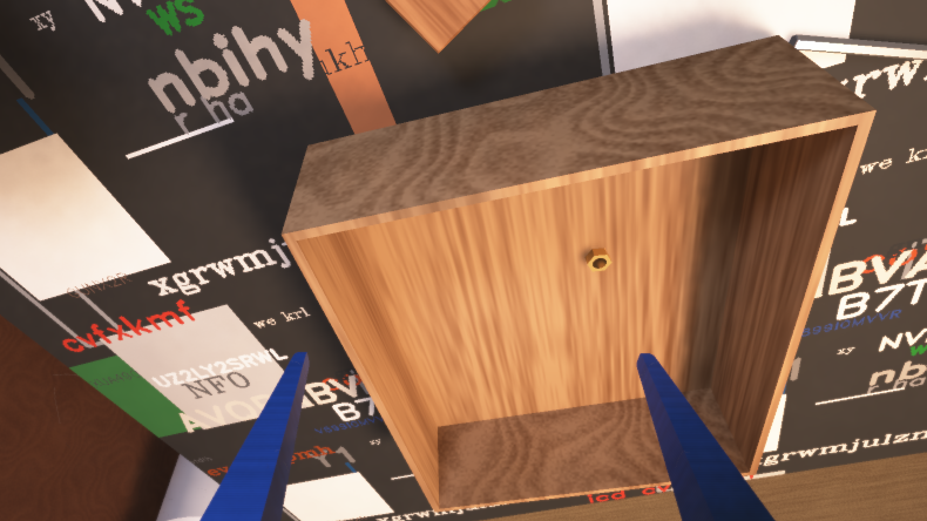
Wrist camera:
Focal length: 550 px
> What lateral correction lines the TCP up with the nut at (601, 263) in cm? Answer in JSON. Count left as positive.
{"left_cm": -6.8}
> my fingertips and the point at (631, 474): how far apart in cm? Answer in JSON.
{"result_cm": 20.9}
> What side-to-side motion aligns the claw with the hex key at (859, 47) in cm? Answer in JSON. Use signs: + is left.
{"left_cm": -13.6}
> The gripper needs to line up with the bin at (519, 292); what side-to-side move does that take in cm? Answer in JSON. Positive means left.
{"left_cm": -3.2}
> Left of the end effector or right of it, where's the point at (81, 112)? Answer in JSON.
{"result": "left"}
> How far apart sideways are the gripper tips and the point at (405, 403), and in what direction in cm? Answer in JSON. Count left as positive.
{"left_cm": 2.4}
